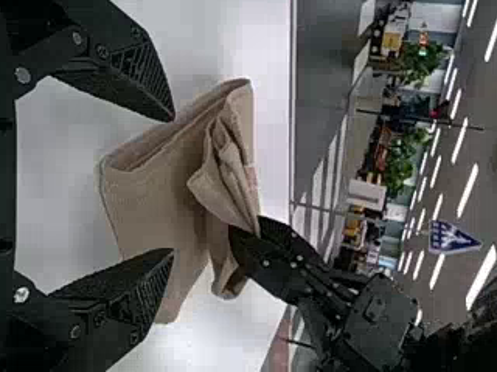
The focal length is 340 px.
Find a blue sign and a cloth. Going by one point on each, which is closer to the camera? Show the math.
Blue sign: pixel (449, 242), depth ≈ 325.2 cm
Cloth: pixel (177, 180), depth ≈ 29.2 cm
Comparison: 29.2 < 325.2
Answer: cloth
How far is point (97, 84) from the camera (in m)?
0.140
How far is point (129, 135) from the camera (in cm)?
26.6
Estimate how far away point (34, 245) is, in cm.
20.8
